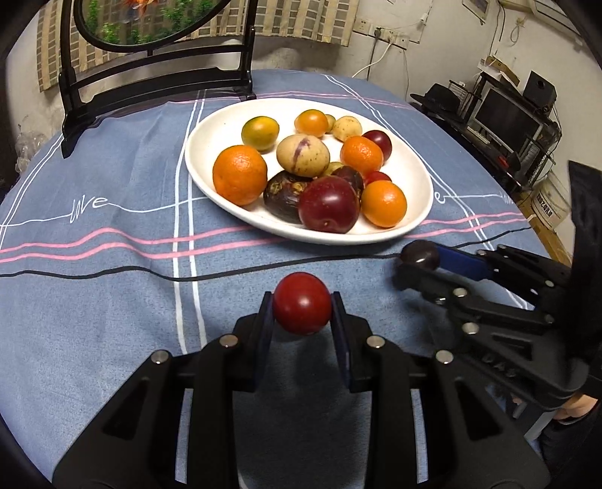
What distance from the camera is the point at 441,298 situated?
0.11 m

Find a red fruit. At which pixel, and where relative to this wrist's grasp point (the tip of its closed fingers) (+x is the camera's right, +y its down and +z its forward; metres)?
(302,309), offset (0.001, -0.003, -0.028)

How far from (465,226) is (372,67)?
1.11 meters

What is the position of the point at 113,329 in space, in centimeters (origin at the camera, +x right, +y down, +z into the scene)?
(-12.4, 6.0, 10.7)

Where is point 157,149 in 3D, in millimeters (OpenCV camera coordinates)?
(-170, -106, 221)

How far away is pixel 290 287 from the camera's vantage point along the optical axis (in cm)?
10.9

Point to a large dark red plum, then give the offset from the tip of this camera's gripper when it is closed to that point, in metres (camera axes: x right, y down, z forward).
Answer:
(328,203), offset (0.017, -0.055, 0.004)

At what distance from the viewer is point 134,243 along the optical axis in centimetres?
14.7

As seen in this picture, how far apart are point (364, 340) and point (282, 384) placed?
6.6 centimetres

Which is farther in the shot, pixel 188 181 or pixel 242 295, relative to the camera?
pixel 188 181

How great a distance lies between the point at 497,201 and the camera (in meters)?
0.27

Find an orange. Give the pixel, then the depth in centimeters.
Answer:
(240, 174), 14.7 centimeters

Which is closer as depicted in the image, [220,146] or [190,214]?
[190,214]

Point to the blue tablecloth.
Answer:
(94, 301)

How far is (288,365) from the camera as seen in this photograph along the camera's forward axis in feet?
0.40

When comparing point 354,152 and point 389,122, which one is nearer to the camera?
point 354,152

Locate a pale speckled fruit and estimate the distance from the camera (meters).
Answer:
(303, 155), 0.153 meters

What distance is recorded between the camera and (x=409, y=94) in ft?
3.48

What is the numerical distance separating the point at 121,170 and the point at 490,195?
51.9cm

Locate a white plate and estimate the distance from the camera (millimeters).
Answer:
(211,143), 218 millimeters

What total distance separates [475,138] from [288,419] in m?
1.21

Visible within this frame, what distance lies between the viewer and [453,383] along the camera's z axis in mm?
50

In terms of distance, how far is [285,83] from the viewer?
1.328 feet
